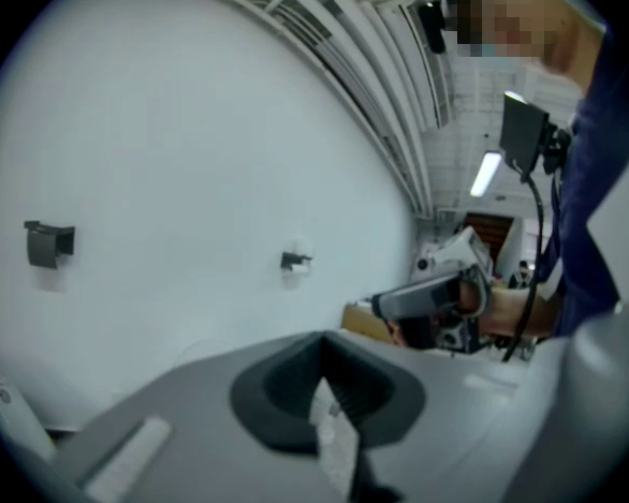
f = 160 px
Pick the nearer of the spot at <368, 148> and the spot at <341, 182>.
the spot at <341, 182>
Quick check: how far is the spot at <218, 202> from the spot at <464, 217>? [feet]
~15.4 feet
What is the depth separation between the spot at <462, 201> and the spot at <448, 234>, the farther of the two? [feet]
~5.3 feet
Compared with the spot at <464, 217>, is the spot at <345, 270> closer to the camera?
yes
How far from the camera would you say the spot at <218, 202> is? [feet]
~2.1 feet
